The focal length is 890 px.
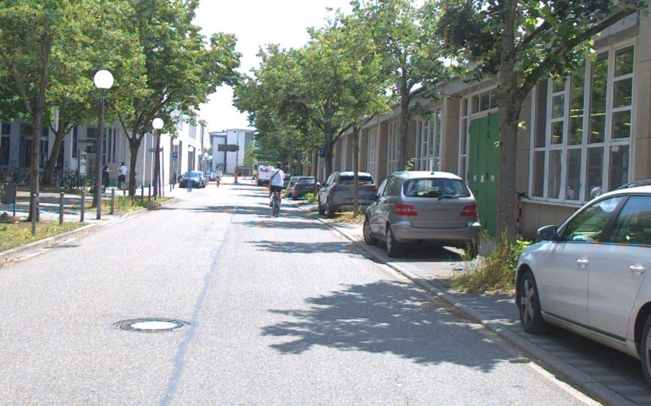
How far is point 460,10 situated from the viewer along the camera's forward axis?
47.9 ft

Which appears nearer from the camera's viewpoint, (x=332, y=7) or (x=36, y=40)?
(x=36, y=40)

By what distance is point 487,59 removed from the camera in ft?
47.4

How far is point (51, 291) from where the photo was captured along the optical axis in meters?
10.5

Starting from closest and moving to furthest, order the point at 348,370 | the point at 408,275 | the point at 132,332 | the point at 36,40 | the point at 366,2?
the point at 348,370 → the point at 132,332 → the point at 408,275 → the point at 36,40 → the point at 366,2

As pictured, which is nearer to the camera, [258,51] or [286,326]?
[286,326]

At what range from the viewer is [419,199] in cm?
1699

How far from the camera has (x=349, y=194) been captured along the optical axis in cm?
3216

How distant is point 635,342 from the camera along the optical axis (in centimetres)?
682

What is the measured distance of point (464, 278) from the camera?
41.5ft

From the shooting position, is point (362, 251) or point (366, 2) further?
point (366, 2)

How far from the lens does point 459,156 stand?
98.9 feet

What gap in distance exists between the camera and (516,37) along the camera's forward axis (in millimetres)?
14614

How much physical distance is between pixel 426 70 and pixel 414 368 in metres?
14.7

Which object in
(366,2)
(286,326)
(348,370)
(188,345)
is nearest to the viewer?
(348,370)

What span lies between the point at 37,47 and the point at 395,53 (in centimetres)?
889

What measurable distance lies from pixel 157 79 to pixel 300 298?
26772 mm

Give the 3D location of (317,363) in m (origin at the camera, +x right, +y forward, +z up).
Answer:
(-0.07, 7.13, -1.22)

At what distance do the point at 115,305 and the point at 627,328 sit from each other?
17.6ft

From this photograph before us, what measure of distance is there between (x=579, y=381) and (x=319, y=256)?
32.0ft

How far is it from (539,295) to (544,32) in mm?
4997

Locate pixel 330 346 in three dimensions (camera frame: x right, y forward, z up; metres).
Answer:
(0.04, 7.81, -1.19)

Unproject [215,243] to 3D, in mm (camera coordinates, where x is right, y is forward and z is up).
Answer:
(-2288, 18517, -798)
